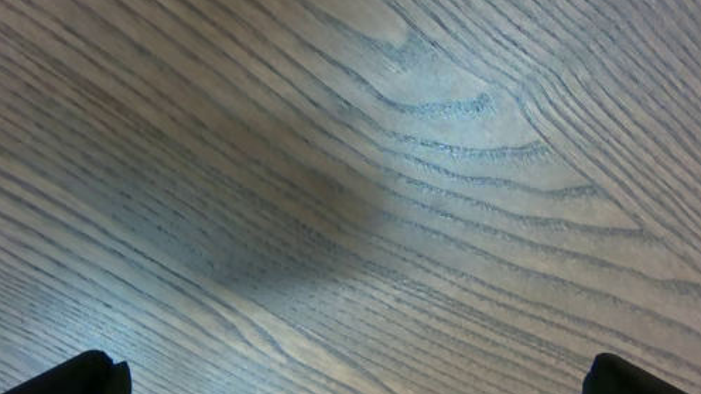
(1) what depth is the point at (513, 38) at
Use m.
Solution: 0.174 meters or so.
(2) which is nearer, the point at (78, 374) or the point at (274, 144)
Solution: Going with the point at (78, 374).
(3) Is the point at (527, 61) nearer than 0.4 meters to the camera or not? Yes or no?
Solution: yes
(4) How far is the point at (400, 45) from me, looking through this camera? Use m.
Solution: I'd say 0.170 meters.
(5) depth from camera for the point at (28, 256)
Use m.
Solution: Approximately 0.172 meters.
